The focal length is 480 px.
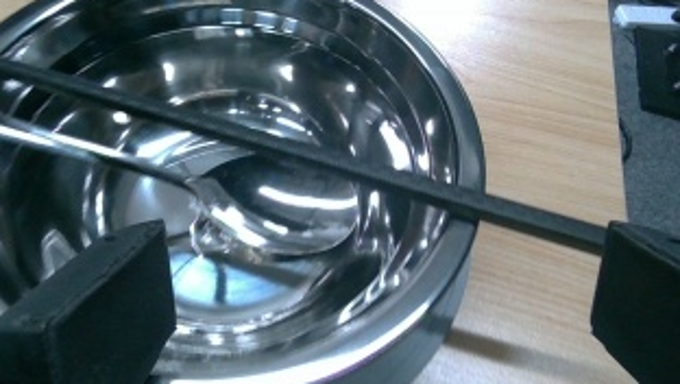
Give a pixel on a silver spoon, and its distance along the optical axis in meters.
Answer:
(295,217), 0.146 meters

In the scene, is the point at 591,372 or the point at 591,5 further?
the point at 591,5

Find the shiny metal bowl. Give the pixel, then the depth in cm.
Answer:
(423, 313), 10.0 cm

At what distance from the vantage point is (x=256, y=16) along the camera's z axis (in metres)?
0.161

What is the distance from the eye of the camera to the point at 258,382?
0.296 feet

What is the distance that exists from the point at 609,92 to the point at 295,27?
151mm

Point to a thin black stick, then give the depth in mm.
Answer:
(238,138), 107 mm

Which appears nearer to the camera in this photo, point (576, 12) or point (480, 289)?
point (480, 289)

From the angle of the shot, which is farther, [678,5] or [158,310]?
[678,5]

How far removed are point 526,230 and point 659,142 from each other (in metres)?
1.200

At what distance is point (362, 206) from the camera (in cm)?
15.2

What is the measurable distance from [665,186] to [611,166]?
1017 mm

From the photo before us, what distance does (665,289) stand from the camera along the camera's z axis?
0.074 metres

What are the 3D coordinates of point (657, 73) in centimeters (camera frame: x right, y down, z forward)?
(79.2, -29.6, 119.0)

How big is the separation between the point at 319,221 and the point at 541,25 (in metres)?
0.169

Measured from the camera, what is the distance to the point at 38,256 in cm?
11.2

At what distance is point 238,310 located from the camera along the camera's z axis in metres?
0.139

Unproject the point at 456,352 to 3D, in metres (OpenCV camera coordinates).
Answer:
(0.037, 0.050, 0.146)

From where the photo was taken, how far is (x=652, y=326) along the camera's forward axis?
0.077m

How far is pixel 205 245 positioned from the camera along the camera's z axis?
0.488 ft
